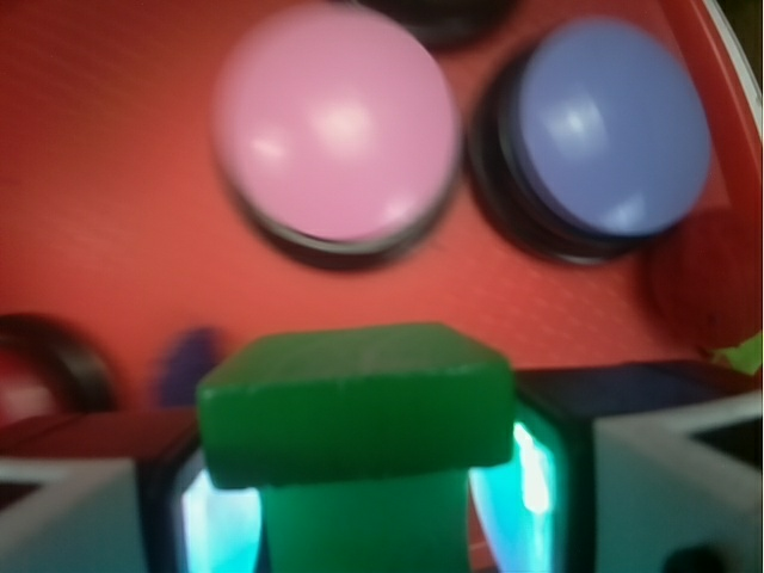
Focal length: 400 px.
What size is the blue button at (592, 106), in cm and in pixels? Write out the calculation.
True size ≈ 7.4 cm
Edge pixels: (558, 27), (649, 236)
Size in the image = sqrt((649 - 558)^2 + (236 - 27)^2) = 228 px
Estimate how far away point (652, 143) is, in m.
0.118
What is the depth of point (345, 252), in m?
0.130
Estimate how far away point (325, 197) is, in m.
0.118
